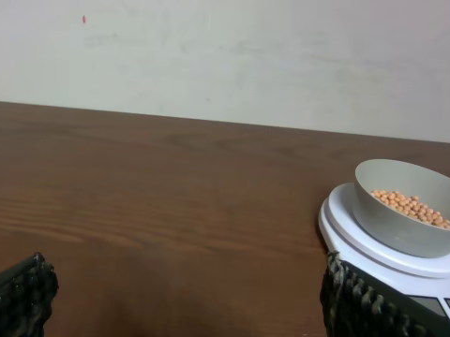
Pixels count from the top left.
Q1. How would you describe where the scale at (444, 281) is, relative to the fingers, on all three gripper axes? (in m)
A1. right: 0.237; down: 0.147; forward: 0.137

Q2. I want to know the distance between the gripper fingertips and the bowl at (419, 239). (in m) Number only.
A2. 0.260

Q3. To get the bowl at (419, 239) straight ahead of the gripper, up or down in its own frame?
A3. down

